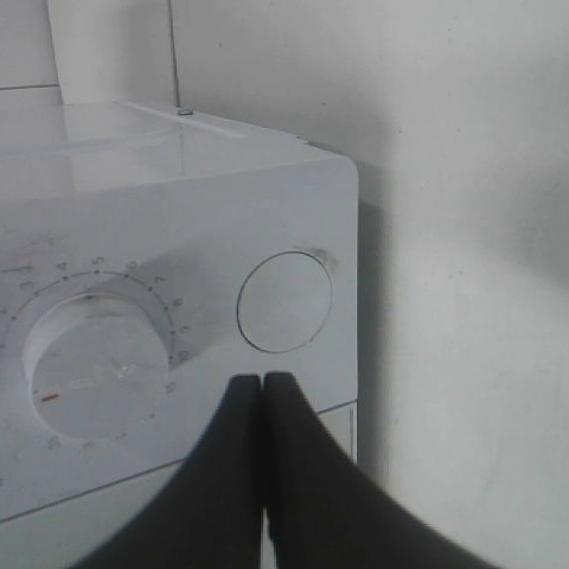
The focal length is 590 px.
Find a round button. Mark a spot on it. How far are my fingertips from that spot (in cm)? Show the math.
Where the fingertips would meet: at (251, 415), depth ≈ 12.0 cm
Round button: at (283, 302), depth ≈ 19.3 cm
Ahead = object depth - fingertip depth = 19.3 - 12.0 = 7.3 cm
Right of the fingertips ≈ 1.1 cm
Down from the fingertips ≈ -1.8 cm
Total distance = √(ahead² + right² + down²) = √(7.3² + 1.1² + (-1.8)²) = 7.6 cm
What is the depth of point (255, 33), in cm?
28.4
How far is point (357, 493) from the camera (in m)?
0.077
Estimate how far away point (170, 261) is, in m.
0.173
